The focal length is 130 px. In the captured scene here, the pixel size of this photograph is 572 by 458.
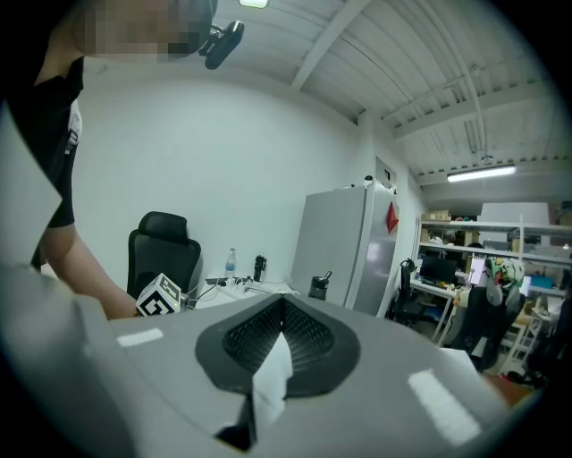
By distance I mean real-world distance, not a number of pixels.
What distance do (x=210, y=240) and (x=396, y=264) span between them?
2.098 m

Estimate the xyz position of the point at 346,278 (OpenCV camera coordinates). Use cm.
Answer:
(31.0, 26.7, 63.5)

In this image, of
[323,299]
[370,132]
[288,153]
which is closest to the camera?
[323,299]

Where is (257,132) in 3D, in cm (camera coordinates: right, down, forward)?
(-23.7, -79.2, 98.7)

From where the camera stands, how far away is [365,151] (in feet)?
4.190

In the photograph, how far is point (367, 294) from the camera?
2.083 feet

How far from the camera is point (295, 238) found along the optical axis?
3.765ft

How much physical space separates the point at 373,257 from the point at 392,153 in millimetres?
1634

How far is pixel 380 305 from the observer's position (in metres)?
0.808

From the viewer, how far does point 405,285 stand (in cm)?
134.0

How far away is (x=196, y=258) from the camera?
801 mm

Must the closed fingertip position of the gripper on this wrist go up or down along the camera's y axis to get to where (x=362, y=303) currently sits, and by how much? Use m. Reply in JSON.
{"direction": "down", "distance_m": 0.361}

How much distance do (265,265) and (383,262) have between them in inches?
32.35

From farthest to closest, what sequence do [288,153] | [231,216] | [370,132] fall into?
[370,132] → [288,153] → [231,216]

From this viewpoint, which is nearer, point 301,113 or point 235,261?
point 235,261

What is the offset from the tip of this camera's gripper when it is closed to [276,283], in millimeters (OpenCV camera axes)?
(-70, 409, 950)

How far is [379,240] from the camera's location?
2.081 feet

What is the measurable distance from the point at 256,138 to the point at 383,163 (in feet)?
4.579

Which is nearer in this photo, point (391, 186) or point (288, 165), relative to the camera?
point (288, 165)

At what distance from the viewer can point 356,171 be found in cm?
138.2

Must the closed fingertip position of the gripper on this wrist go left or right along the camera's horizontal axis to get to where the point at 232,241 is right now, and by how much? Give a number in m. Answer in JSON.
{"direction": "left", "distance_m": 0.391}

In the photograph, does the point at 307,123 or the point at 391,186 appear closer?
the point at 307,123

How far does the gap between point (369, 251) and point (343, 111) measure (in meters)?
1.856

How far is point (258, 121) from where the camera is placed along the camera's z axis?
0.981m

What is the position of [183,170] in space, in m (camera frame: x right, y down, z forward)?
(-0.753, -0.416, 0.808)

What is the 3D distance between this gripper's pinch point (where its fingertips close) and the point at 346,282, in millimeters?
652

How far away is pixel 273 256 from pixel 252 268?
200 mm
